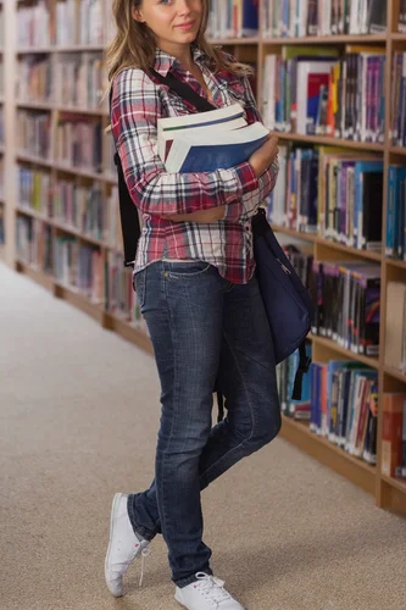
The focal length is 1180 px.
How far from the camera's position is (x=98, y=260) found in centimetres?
651

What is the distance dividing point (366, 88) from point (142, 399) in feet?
6.07

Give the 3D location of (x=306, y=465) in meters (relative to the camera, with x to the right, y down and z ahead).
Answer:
(0.36, 0.56, 4.09)

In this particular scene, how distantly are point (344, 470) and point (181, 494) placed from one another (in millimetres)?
1396

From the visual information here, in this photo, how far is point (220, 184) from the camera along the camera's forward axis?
95.5 inches

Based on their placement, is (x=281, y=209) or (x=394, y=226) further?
(x=281, y=209)

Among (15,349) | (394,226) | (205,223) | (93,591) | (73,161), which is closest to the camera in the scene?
(205,223)

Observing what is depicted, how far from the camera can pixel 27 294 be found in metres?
7.36

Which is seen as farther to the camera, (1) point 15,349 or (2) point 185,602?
(1) point 15,349

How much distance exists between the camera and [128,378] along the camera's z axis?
5303 millimetres

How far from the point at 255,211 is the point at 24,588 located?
1.16 metres

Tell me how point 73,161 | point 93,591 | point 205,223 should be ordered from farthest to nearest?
point 73,161 > point 93,591 > point 205,223

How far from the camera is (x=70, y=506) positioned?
3.63 metres

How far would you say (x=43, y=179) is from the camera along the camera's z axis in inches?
300

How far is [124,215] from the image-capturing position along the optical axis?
2.63 metres

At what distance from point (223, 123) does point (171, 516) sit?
908mm

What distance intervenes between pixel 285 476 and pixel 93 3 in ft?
11.3

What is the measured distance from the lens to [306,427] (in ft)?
13.7

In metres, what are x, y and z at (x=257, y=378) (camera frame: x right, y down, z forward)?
(0.13, 0.17, 2.71)

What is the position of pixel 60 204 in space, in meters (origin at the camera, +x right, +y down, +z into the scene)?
(-0.88, -0.62, 7.26)

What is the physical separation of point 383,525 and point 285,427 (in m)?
0.93

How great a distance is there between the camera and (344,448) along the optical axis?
12.9 ft
